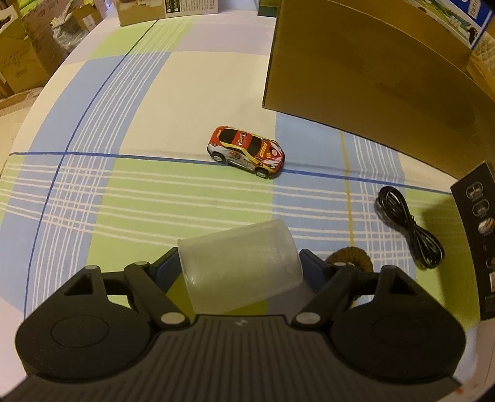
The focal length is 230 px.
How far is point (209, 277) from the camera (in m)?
0.122
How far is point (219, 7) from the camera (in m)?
0.322
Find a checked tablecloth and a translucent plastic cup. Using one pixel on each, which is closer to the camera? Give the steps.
Checked tablecloth: at (139, 198), depth ~ 17.7 cm
Translucent plastic cup: at (239, 267), depth ~ 12.6 cm
Compare the depths: 12.6 < 17.7
Closer to the camera: translucent plastic cup
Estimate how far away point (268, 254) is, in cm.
13.0
